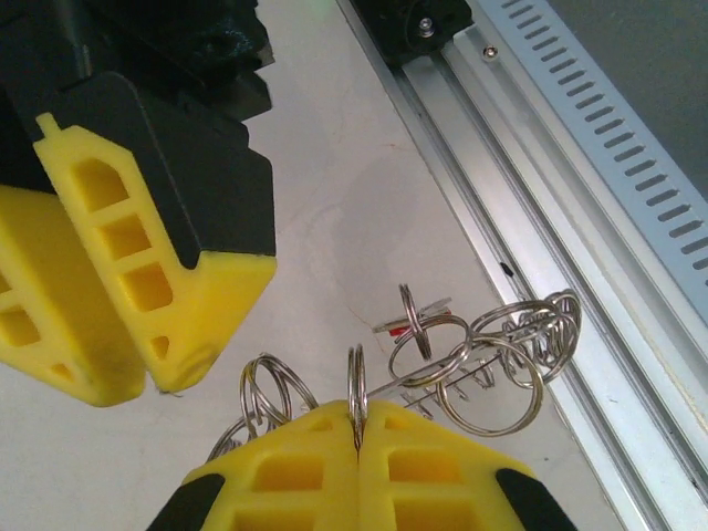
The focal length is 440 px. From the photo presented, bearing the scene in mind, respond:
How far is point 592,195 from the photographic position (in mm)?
263

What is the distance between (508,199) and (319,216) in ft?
0.41

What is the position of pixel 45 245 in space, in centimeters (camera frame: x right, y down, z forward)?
(-7.5, -0.5, 10.4)

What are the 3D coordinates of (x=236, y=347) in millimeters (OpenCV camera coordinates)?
(-79, 56, 291)

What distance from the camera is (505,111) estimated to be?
0.955 feet

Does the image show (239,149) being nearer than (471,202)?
Yes

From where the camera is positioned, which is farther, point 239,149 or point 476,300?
point 476,300

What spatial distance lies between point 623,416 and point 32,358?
26.0 cm

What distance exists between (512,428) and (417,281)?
0.326 feet

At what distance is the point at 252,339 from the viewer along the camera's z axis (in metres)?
0.29

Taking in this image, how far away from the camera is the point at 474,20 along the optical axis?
0.32m

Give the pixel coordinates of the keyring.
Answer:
(477, 360)

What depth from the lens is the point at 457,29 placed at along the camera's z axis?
0.31 metres

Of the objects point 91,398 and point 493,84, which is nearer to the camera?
point 91,398

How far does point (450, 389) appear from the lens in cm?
25.4

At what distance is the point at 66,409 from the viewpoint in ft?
1.01

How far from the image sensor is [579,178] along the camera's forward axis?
0.877 feet

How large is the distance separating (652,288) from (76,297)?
0.27m
